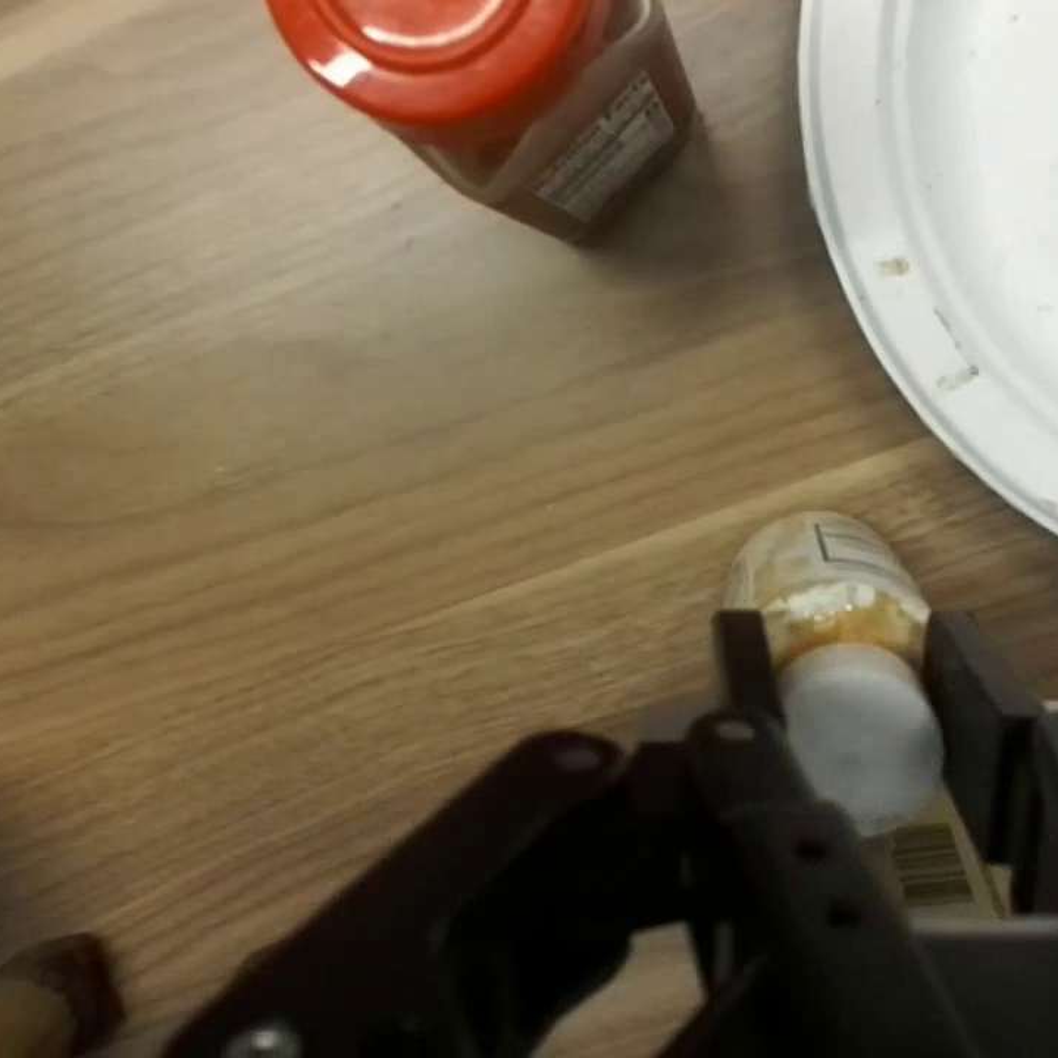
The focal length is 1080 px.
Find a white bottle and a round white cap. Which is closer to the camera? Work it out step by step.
White bottle: at (816, 575), depth: about 18.0 cm
Round white cap: at (861, 722), depth: about 15.5 cm
Depths: 15.5 < 18.0
Closer: round white cap
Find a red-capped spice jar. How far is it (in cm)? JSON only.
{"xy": [528, 90], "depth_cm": 13.7}
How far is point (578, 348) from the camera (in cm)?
24.6
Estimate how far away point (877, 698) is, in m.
0.15
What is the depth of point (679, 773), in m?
0.12
